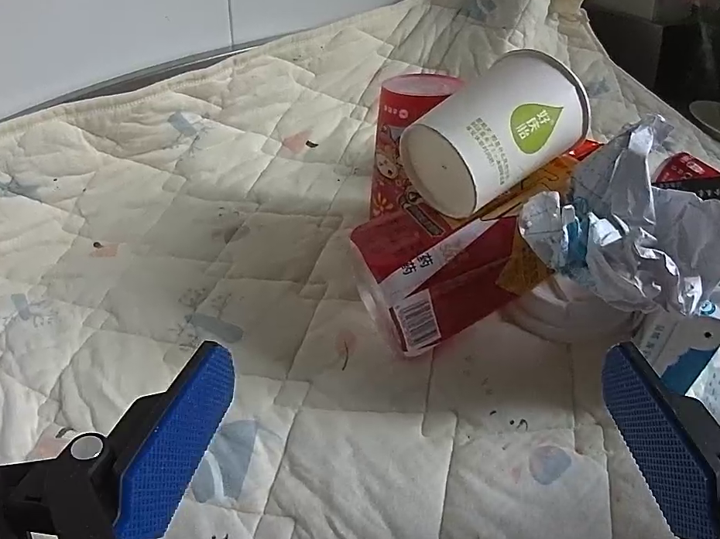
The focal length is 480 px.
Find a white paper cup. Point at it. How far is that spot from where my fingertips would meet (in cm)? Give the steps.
Where the fingertips would meet: pixel (417, 338), depth ≈ 13.1 cm
White paper cup: pixel (523, 110), depth ≈ 22.3 cm
Ahead = object depth - fingertip depth = 22.3 - 13.1 = 9.2 cm
Right of the fingertips ≈ 5.1 cm
Down from the fingertips ≈ -8.5 cm
Distance = sqrt(ahead^2 + right^2 + down^2) = sqrt(9.2^2 + 5.1^2 + (-8.5)^2) = 13.5 cm
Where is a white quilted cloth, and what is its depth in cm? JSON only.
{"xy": [454, 512], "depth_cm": 17.9}
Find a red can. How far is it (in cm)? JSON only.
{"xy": [407, 97], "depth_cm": 28.0}
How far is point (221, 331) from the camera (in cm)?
26.3
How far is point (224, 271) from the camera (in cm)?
31.0
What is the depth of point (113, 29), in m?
0.325
